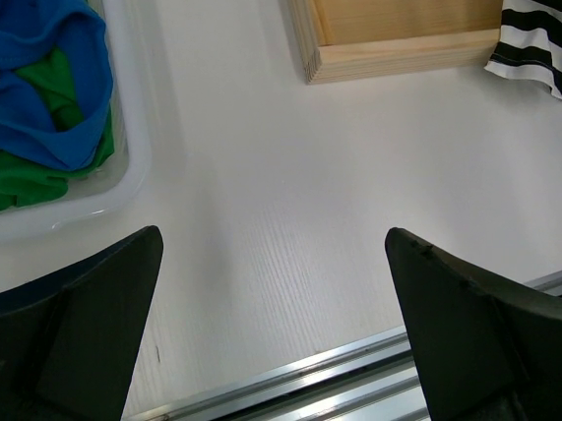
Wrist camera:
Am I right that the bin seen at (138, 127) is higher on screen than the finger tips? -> Yes.
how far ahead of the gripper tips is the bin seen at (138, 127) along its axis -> Approximately 11.3 centimeters.
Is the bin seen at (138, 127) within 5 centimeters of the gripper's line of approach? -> no
